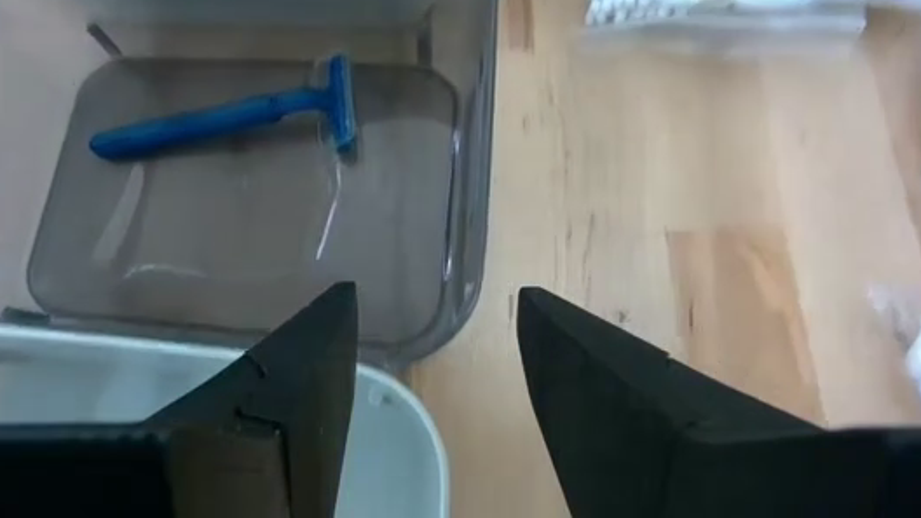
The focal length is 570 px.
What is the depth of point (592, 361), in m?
0.075
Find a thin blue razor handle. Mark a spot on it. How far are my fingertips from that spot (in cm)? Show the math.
Where the fingertips would meet: pixel (439, 307), depth ~ 11.0 cm
Thin blue razor handle: pixel (143, 140), depth ~ 23.7 cm
Ahead = object depth - fingertip depth = 23.7 - 11.0 = 12.7 cm
Right of the fingertips ~ -11.3 cm
Down from the fingertips ~ -4.8 cm
Total distance = sqrt(ahead**2 + right**2 + down**2) = sqrt(12.7**2 + (-11.3)**2 + (-4.8)**2) = 17.7 cm
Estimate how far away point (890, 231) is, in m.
0.204
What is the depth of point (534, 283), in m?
0.214
